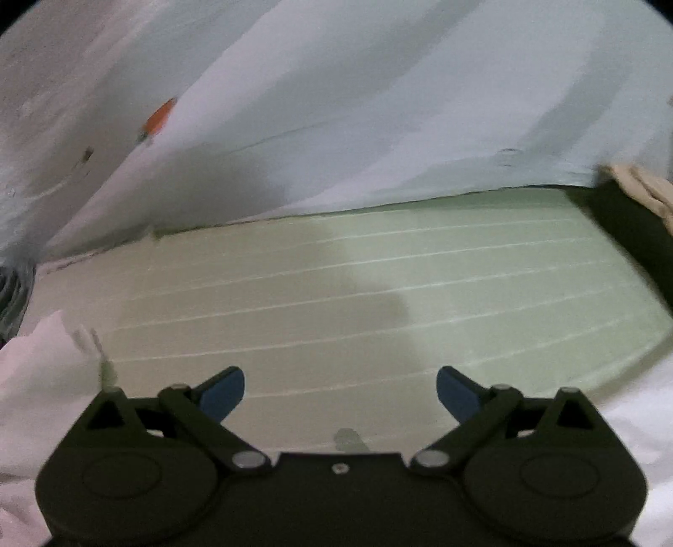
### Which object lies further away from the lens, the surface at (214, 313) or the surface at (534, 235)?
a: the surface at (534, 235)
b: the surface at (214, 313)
a

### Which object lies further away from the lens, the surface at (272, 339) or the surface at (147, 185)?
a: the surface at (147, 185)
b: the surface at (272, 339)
a

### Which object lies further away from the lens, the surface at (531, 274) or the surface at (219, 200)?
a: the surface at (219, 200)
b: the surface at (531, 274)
a

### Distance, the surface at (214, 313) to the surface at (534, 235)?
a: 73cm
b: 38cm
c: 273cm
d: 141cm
b

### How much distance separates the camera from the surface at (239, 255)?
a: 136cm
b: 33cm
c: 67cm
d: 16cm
b

